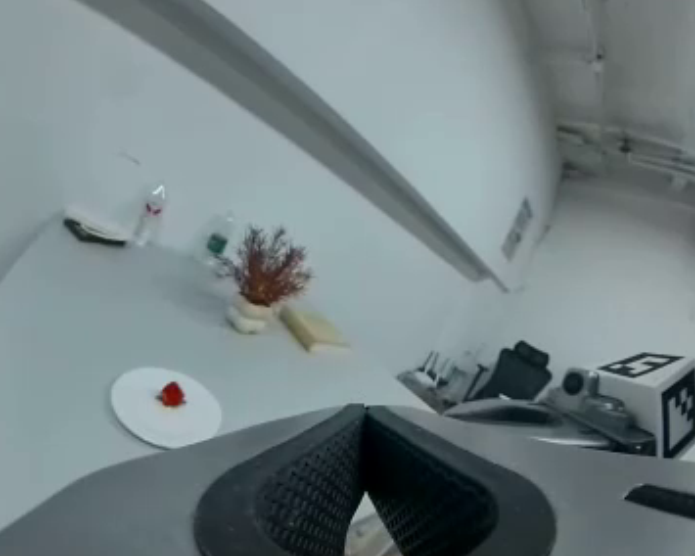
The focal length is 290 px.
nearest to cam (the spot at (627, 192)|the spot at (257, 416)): spot at (257, 416)
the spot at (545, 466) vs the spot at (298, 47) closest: spot at (545, 466)
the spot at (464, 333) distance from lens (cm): 282.3
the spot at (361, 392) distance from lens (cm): 72.8
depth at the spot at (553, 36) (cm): 141.8
